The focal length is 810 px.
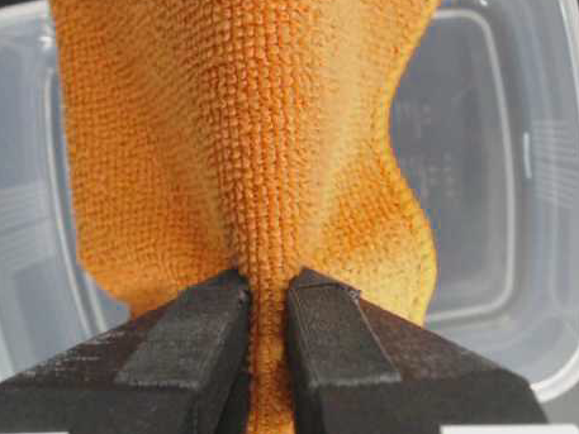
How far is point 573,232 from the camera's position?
0.30 metres

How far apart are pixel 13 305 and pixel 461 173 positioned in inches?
7.03

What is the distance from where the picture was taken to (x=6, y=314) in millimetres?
292

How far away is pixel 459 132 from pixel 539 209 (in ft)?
0.14

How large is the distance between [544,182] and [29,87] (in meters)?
0.20

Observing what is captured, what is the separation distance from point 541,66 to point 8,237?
0.676 feet

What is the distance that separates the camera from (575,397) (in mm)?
343

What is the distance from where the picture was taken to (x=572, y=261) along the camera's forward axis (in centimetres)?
30.1

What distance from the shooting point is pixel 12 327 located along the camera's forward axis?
29.3 cm

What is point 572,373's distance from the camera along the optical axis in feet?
0.92

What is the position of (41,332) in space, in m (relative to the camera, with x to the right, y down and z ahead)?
(-0.095, 0.044, 0.306)

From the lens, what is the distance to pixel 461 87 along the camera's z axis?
1.035 ft

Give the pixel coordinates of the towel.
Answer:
(250, 136)

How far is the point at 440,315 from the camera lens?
32.8 cm

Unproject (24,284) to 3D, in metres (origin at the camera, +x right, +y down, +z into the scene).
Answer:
(-0.100, 0.025, 0.303)
